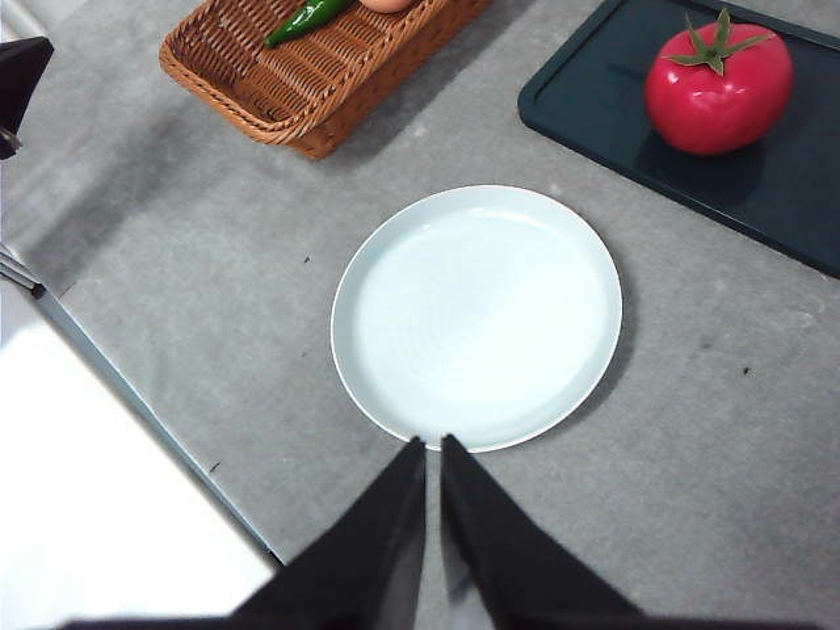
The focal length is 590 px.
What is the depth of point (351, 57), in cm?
51.6
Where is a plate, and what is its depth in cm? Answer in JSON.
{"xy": [475, 316], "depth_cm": 38.7}
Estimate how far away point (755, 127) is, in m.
0.356
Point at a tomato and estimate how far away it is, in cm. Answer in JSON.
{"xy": [718, 89], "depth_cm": 34.5}
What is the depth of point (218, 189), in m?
0.502
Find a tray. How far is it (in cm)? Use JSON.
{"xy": [775, 184], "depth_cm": 37.5}
